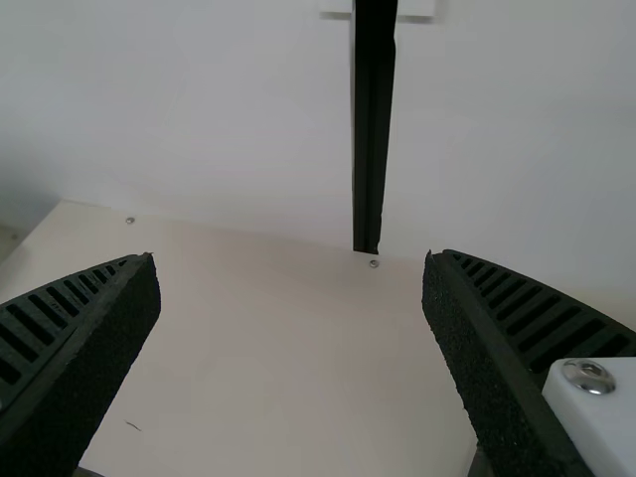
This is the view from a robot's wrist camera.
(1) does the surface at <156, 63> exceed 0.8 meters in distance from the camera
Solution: Nope.
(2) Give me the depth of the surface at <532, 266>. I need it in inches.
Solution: 21.3
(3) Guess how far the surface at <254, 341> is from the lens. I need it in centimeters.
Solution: 53.4
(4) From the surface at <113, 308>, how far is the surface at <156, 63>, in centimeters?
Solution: 44.9
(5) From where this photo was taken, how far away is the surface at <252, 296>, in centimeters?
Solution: 58.0
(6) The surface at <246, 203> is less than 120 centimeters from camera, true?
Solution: Yep.
